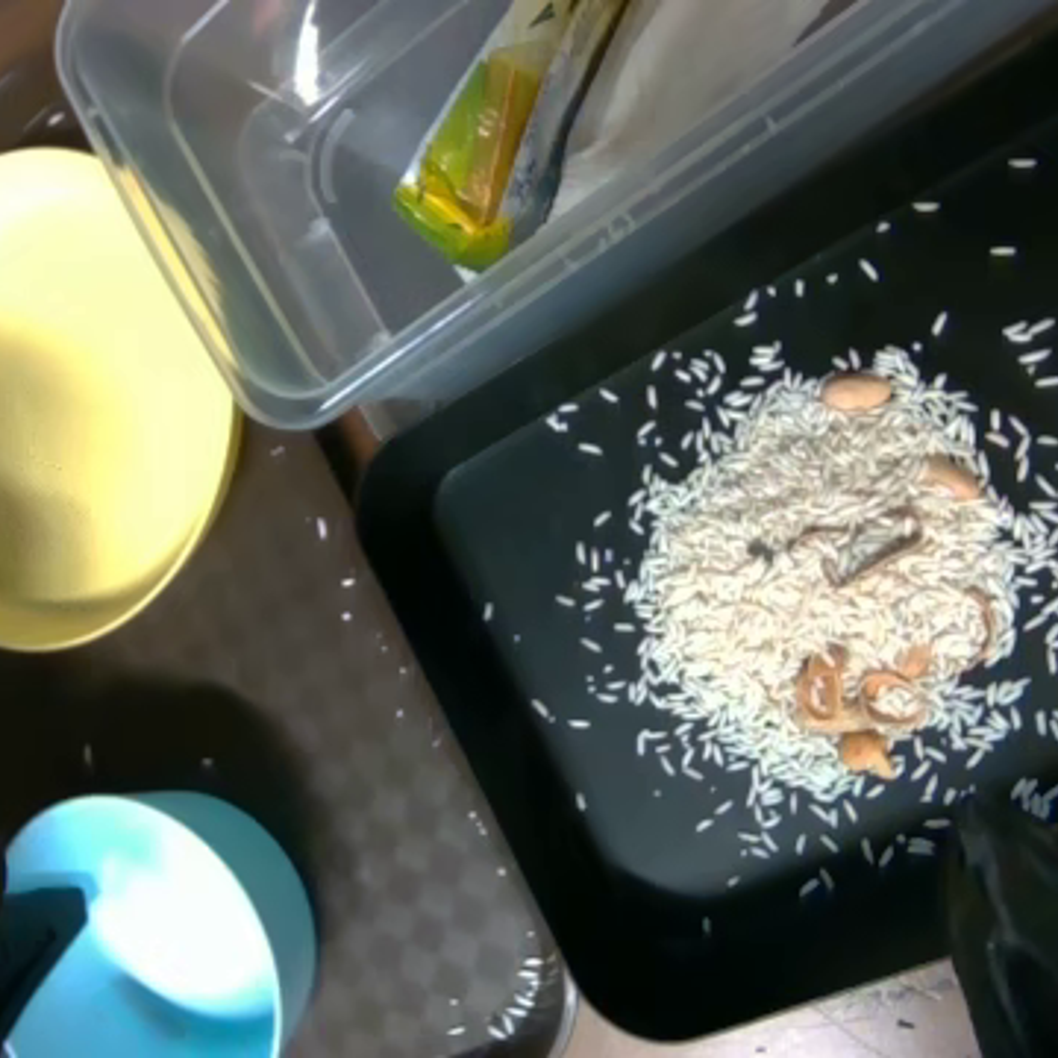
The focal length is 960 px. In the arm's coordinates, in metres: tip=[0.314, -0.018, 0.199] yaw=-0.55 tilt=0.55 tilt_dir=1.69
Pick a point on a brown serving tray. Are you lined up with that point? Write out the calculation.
Brown serving tray: at (248, 700)
Going straight down, the gripper lands at: (700, 640)
Error right in the image ≈ -0.159 m
Error up in the image ≈ -0.030 m
Image right, in the arm's axes = (cos(yaw), sin(yaw)) = (cos(-0.55), sin(-0.55)) = (0.853, -0.523)
Image up, in the arm's axes = (-sin(yaw), cos(yaw)) = (0.523, 0.853)
Move = error right · image right + error up · image up = -0.159 · (0.853, -0.523) + (-0.030) · (0.523, 0.853) = (-0.151, 0.058) m
Target = tip + move = (0.314, -0.018) + (-0.151, 0.058) = (0.163, 0.040) m
Length of the move = √((-0.151)² + 0.058²) = 0.162 m
Lined up (within 0.02 m)? 0.162 ≥ 0.02, so no
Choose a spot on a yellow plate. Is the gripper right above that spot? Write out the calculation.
Yellow plate: at (39, 401)
Going straight down, the gripper lands at: (700, 640)
Error right in the image ≈ -0.252 m
Error up in the image ≈ 0.080 m
Image right, in the arm's axes = (cos(yaw), sin(yaw)) = (cos(-0.55), sin(-0.55)) = (0.853, -0.523)
Image up, in the arm's axes = (-sin(yaw), cos(yaw)) = (0.523, 0.853)
Move = error right · image right + error up · image up = -0.252 · (0.853, -0.523) + 0.080 · (0.523, 0.853) = (-0.173, 0.200) m
Target = tip + move = (0.314, -0.018) + (-0.173, 0.200) = (0.141, 0.182) m
Length of the move = √((-0.173)² + 0.200²) = 0.264 m
Lined up (within 0.02 m)? 0.264 ≥ 0.02, so no
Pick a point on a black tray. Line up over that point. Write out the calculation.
Black tray: at (697, 953)
Going straight down, the gripper lands at: (700, 640)
Error right in the image ≈ 0.001 m
Error up in the image ≈ -0.095 m
Image right, in the arm's axes = (cos(yaw), sin(yaw)) = (cos(-0.55), sin(-0.55)) = (0.853, -0.523)
Image up, in the arm's axes = (-sin(yaw), cos(yaw)) = (0.523, 0.853)
Move = error right · image right + error up · image up = 0.001 · (0.853, -0.523) + (-0.095) · (0.523, 0.853) = (-0.049, -0.082) m
Target = tip + move = (0.314, -0.018) + (-0.049, -0.082) = (0.265, -0.100) m
Length of the move = √((-0.049)² + (-0.082)²) = 0.096 m
Lined up already (within 0.02 m)? 0.096 ≥ 0.02, so no
